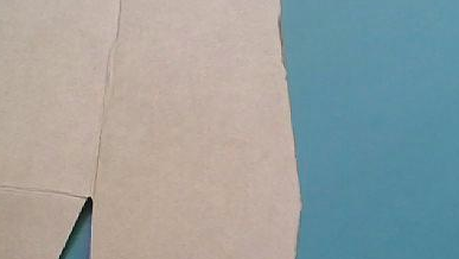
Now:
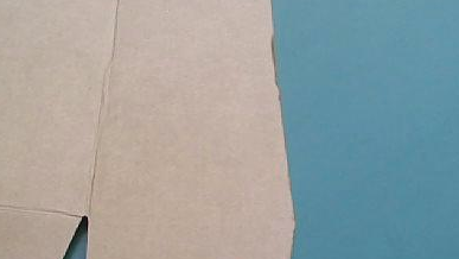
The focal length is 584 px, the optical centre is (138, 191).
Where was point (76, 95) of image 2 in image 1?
[80, 75]
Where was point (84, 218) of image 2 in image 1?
[89, 199]
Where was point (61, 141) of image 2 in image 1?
[65, 122]
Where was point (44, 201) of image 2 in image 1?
[48, 182]
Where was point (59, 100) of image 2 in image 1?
[63, 80]
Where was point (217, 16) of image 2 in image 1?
out of view
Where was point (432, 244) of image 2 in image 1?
[440, 225]
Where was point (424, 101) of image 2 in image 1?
[433, 81]
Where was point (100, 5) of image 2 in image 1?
out of view
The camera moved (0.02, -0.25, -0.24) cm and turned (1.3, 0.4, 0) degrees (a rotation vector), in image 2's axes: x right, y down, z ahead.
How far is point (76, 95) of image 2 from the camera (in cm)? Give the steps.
In image 1: (80, 75)
Lens distortion: small
Without the rotation = (80, 75) rotated by (-1.3, -0.4, 0) degrees = (76, 89)
Disparity in y = 89 − 95 = -6 px, too small to triangulate
Estimated depth ≈ 30.1 cm
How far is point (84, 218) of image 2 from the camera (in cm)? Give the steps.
In image 1: (89, 199)
Lens distortion: small
Without the rotation = (89, 199) rotated by (-1.3, -0.4, 0) degrees = (85, 212)
Disparity in y = 212 − 218 = -6 px, too small to triangulate
Estimated depth ≈ 26.6 cm
